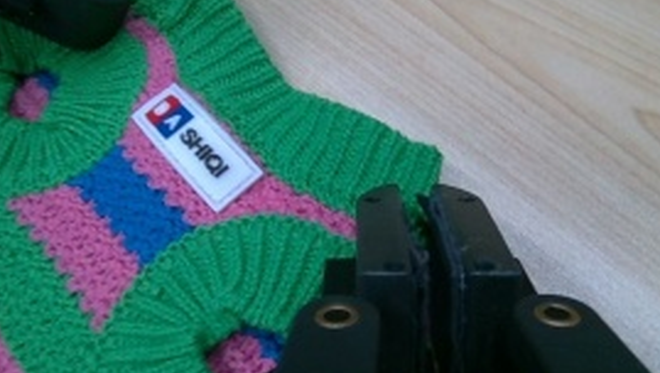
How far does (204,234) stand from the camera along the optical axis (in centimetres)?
10.2

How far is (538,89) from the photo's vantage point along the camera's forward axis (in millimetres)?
128

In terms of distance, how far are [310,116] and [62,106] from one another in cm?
6.9

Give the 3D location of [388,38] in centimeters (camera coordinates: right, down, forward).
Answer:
(1.6, -4.0, 14.4)

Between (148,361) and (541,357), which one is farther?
(148,361)

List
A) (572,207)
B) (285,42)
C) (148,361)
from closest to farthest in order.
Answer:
(148,361) → (572,207) → (285,42)

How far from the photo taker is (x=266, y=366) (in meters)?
0.092

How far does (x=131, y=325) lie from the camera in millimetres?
96

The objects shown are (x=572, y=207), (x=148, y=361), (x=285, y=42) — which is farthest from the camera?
(x=285, y=42)

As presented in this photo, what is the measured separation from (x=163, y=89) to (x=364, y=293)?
0.289ft

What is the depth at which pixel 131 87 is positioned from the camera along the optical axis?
141mm

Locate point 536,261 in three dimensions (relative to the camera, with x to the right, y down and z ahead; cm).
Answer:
(4.4, 1.6, 10.9)

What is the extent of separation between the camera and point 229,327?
0.305ft

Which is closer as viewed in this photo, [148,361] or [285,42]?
[148,361]

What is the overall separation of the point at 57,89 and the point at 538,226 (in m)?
0.128

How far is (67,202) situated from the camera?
0.112 metres

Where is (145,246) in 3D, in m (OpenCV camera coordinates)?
(-0.034, 0.011, 0.103)

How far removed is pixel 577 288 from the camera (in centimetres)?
10.5

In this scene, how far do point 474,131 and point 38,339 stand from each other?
0.099m

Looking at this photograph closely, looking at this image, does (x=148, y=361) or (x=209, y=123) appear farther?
(x=209, y=123)

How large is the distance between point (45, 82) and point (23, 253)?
0.065 meters

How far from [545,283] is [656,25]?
76 millimetres

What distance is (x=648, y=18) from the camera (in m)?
0.132
